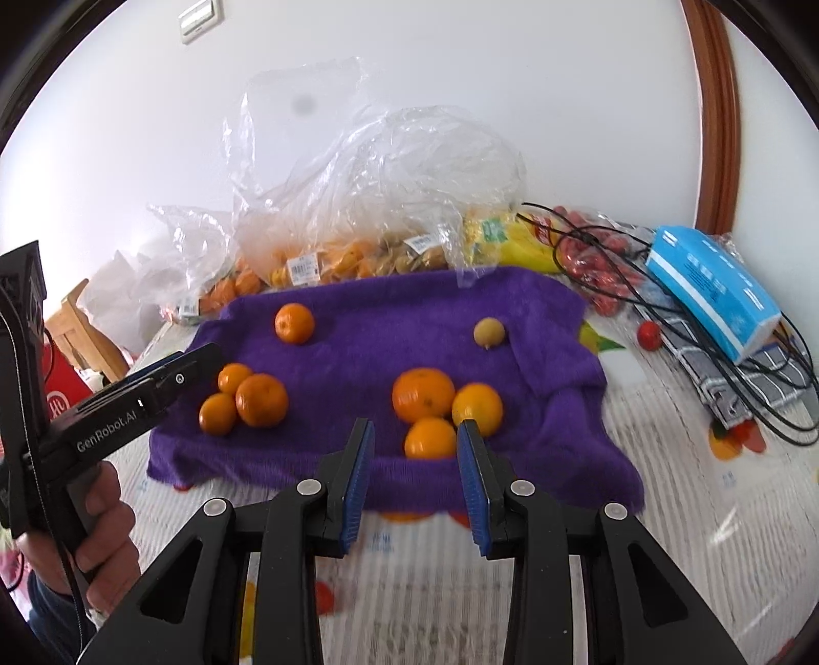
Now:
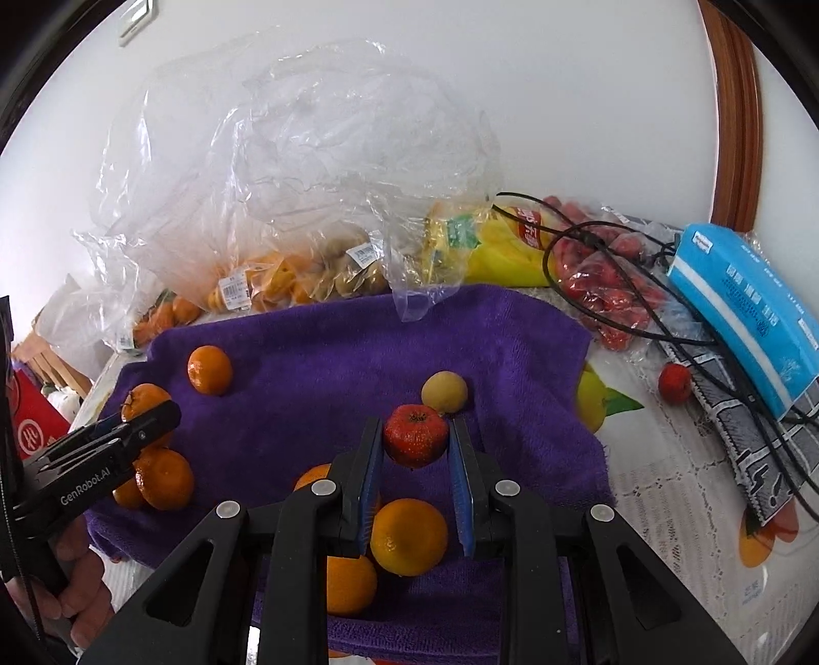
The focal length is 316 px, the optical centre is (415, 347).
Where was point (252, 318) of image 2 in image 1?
[330, 286]
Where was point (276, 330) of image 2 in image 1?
[352, 295]
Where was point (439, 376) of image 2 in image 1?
[486, 320]
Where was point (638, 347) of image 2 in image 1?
[621, 312]
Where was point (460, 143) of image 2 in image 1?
[502, 170]
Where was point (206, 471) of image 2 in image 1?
[296, 398]
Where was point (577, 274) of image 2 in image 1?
[577, 262]
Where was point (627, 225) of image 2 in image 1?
[618, 229]
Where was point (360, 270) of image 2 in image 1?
[416, 255]
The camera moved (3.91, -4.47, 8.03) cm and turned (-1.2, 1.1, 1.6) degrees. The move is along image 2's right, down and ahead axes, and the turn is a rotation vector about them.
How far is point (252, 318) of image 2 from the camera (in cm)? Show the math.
Same point in image 1: (330, 286)
Lens distortion: too large to triangulate
Depth ≈ 23.6 cm
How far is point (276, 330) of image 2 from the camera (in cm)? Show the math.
Same point in image 1: (352, 295)
Lens distortion: too large to triangulate
Depth ≈ 23.6 cm
